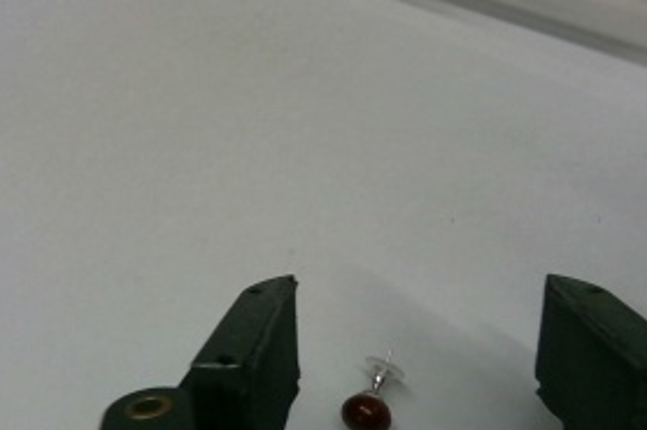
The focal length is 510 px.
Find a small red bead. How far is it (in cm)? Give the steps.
Pixel: (366, 412)
Opposite edges: (343, 414), (389, 414)
Size in pixels = 389 - 343 = 46 px
Actual size ≈ 1.1 cm
Depth = focal length · actual size / size in pixels = 510 · 1.1 / 46 = 12.2 cm
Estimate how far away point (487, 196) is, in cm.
14.6
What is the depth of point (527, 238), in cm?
13.7
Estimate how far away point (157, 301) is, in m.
0.147
